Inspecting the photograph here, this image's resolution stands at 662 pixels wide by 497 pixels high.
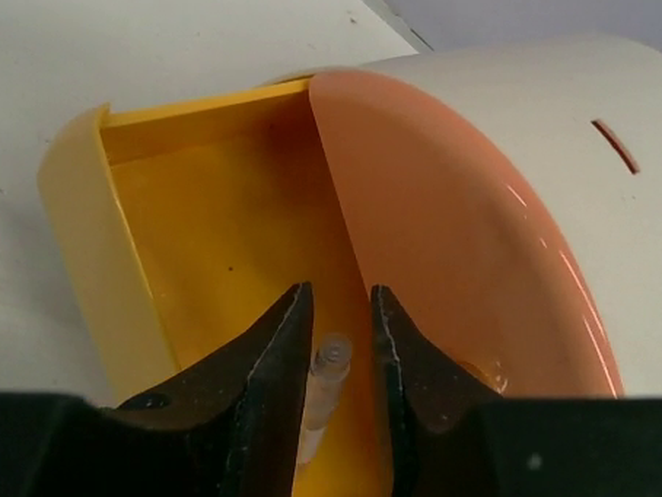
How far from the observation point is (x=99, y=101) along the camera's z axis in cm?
32.2

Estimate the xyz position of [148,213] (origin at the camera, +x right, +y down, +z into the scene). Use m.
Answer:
(-0.073, -0.014, 0.232)

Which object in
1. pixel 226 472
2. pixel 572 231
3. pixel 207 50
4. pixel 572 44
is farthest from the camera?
pixel 207 50

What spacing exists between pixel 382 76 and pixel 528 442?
15.1cm

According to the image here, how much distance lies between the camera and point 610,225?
16.0 cm

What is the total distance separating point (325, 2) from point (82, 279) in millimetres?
303

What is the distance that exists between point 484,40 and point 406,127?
0.378 m

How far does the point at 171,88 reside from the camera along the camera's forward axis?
0.346 meters

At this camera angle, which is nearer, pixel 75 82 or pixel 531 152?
pixel 531 152

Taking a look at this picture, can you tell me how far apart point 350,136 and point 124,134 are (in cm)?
6.9

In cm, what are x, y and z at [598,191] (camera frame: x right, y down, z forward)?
(7.9, -1.7, 16.3)

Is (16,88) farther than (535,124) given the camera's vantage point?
Yes

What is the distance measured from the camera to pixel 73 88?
12.38 inches

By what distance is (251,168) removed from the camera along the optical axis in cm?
26.0

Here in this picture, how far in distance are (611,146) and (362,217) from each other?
0.084 meters

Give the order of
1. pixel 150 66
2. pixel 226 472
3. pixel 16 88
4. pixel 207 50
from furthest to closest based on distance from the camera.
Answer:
pixel 207 50
pixel 150 66
pixel 16 88
pixel 226 472

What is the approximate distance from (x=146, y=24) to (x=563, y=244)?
29.0cm

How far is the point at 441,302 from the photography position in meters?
0.176

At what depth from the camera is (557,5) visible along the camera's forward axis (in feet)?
1.423

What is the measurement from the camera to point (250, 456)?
0.289 feet

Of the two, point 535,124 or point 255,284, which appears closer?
point 535,124

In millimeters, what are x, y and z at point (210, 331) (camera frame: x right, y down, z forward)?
(-50, 35, 245)

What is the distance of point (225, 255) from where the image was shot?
25.1 centimetres
